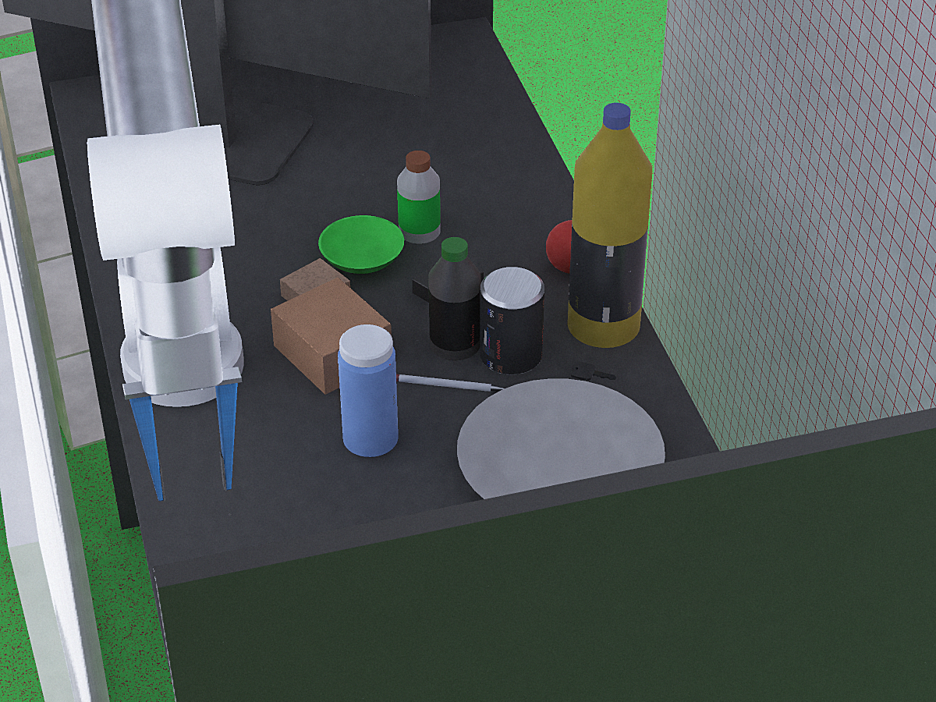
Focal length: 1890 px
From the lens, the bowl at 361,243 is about 2.40 metres away.
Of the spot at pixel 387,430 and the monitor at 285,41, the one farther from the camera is the monitor at 285,41.
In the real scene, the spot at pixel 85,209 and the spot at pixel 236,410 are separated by 0.44 metres, point to point.
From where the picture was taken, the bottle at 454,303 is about 2.19 metres away.
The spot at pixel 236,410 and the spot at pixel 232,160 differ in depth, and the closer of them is the spot at pixel 236,410.
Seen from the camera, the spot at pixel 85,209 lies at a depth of 2.46 metres.
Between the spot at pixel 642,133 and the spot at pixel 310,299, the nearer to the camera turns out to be the spot at pixel 310,299.
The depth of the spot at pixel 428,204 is 2.37 metres.
